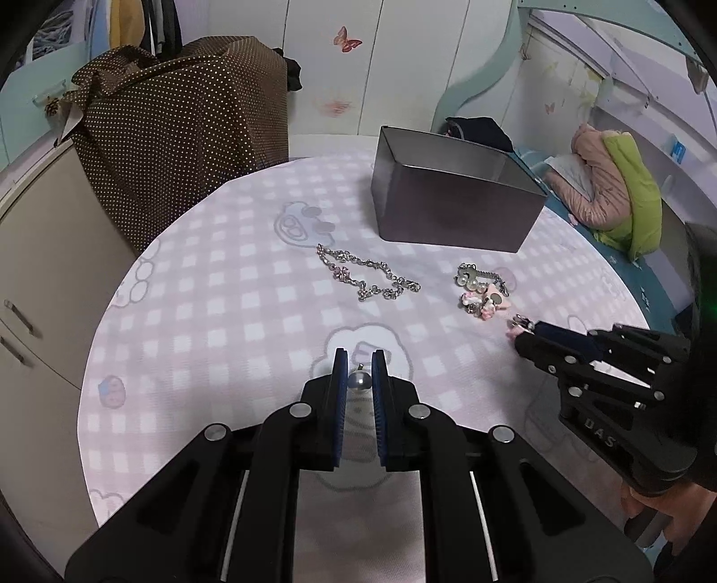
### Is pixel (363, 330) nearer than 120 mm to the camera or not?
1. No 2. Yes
1

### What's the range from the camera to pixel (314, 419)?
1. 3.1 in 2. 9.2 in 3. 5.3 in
1

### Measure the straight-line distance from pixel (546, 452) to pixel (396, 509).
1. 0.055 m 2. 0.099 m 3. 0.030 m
2

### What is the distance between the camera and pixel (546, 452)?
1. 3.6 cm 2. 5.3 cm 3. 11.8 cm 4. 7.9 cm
3

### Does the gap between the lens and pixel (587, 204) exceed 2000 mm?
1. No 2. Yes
1

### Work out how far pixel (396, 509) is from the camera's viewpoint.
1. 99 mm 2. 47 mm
1

